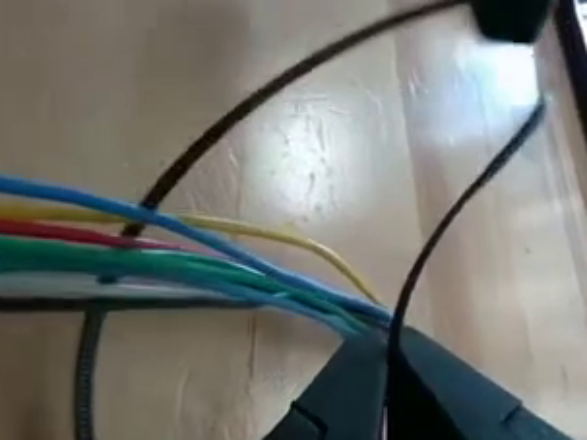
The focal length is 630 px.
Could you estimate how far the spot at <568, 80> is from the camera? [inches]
Looks like 20.8 in.
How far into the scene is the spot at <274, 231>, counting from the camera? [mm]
About 166 mm from the camera.
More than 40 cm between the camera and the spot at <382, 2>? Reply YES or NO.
NO
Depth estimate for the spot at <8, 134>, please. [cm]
It's roughly 11.7 cm from the lens.
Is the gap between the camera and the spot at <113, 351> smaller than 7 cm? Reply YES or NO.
NO
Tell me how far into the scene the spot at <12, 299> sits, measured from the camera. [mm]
Roughly 114 mm.
